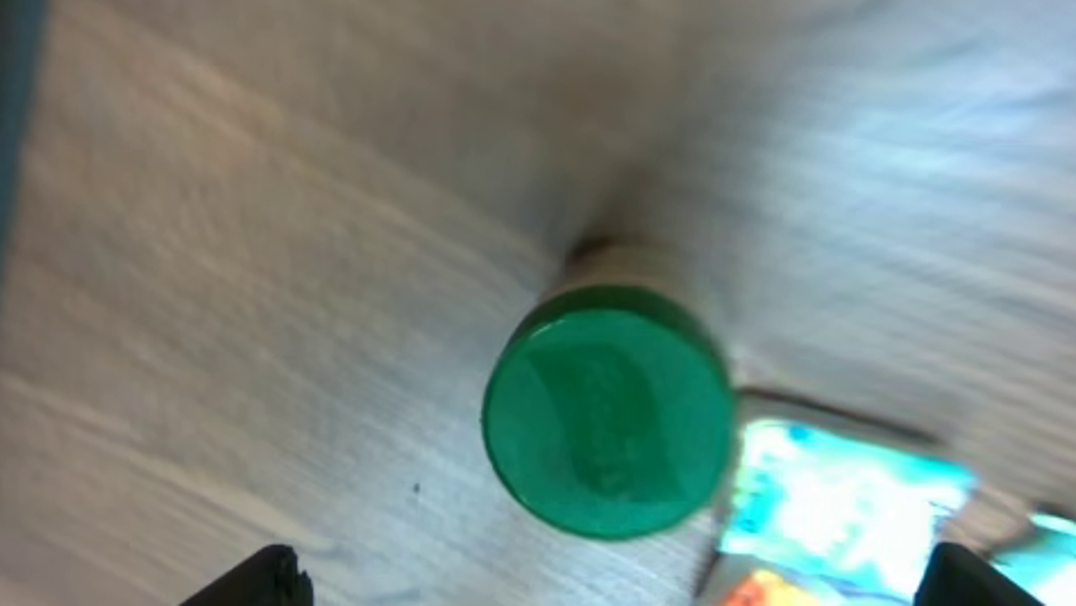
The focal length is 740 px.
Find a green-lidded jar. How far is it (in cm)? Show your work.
Location: (607, 396)
Edge pixels: (528, 316), (710, 497)
Apparent size = sqrt((710 - 528)**2 + (497 - 316)**2) = 257 px
True size ~ 6.6 cm
Distance = focal length * true size / apparent size = 740 * 6.6 / 257 = 19.0 cm
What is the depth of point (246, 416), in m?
0.309
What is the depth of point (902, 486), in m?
0.238
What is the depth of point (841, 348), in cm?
25.6
